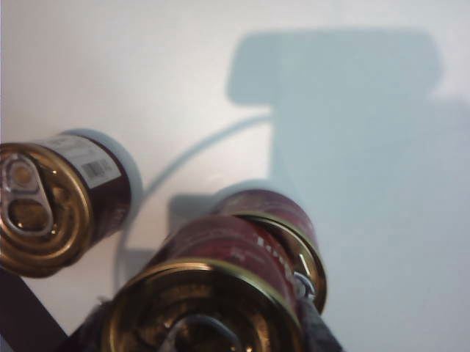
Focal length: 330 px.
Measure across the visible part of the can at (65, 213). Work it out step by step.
Physical span ≈ 5.6 cm
Edge pixels: (65, 134), (65, 265)
Span in the image = 265 − 134 = 131 px
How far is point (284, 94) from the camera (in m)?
0.143
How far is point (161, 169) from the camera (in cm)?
15.8
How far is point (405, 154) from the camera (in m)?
0.142
